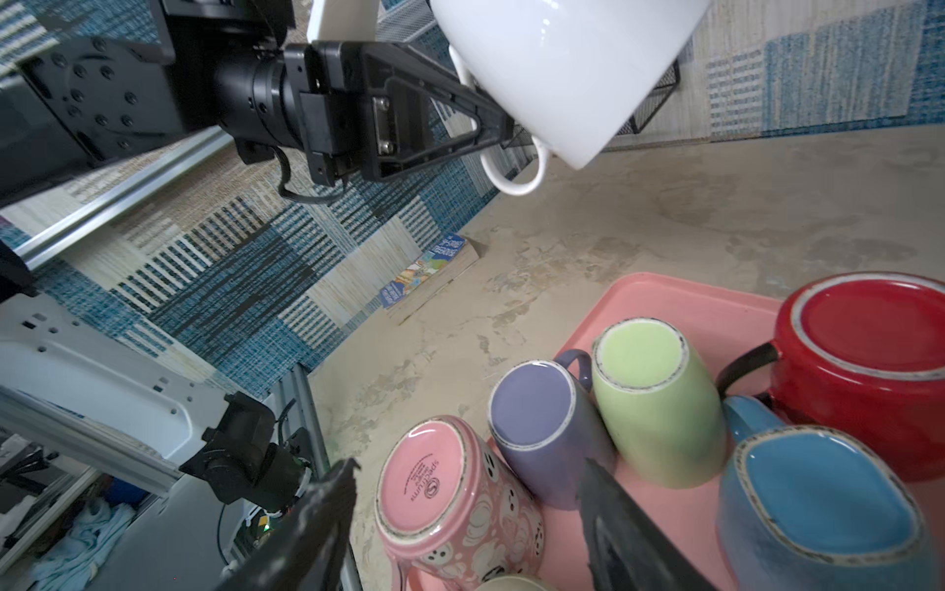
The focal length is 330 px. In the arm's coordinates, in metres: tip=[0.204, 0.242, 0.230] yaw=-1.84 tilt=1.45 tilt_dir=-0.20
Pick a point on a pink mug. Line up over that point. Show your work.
Pink mug: at (449, 501)
Spot straight below the gripper: below the picture
Gap right in the picture ≈ -0.065 m
Gap up in the picture ≈ 0.050 m
Picture right, in the arm's axes = (cos(yaw), sin(yaw)) = (cos(-1.84), sin(-1.84)) = (-0.266, -0.964)
Picture up, in the arm's axes = (-sin(yaw), cos(yaw)) = (0.964, -0.266)
Move = gap right × picture right + gap up × picture up = -0.065 × (-0.266, -0.964) + 0.050 × (0.964, -0.266) = (0.065, 0.049) m
Goal = tip + move = (0.204, 0.242) + (0.065, 0.049) = (0.269, 0.291) m
Distance to move = √(0.065² + 0.049²) = 0.081 m
Lined up already (within 0.02 m)? 0.081 ≥ 0.02, so no
